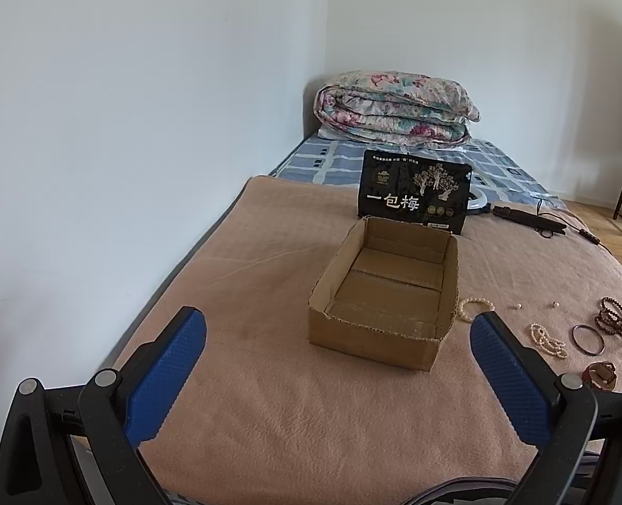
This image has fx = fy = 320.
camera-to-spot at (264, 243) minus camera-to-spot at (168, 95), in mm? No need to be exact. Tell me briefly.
The gap is 173 mm.
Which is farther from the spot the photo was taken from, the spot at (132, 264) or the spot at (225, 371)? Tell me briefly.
I'd go with the spot at (132, 264).
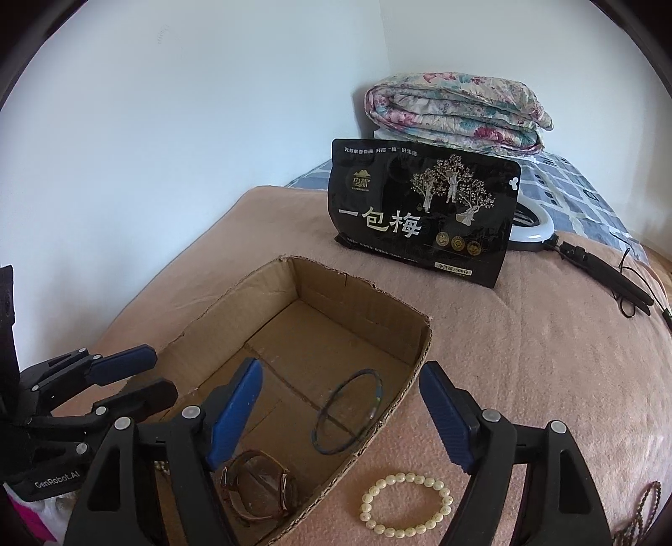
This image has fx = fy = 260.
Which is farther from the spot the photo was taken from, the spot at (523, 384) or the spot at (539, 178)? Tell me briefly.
I'd go with the spot at (539, 178).
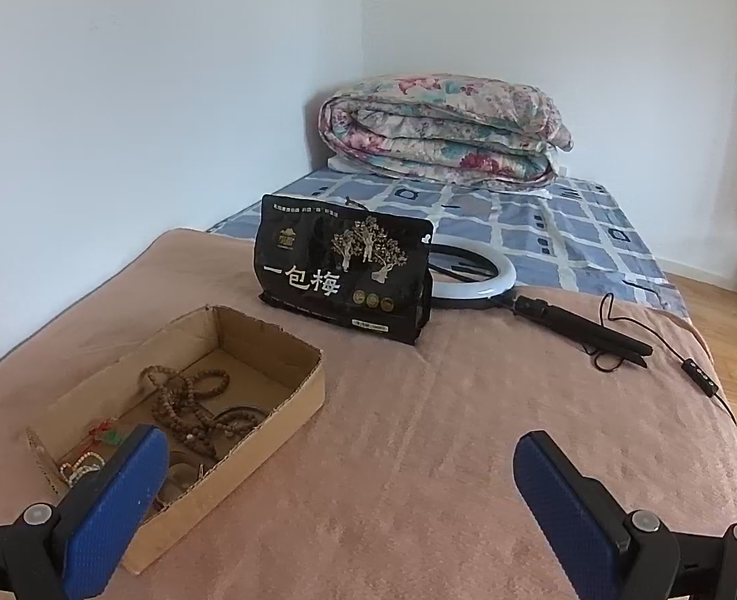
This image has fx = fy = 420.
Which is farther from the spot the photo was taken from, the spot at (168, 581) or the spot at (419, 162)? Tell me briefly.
I'd go with the spot at (419, 162).
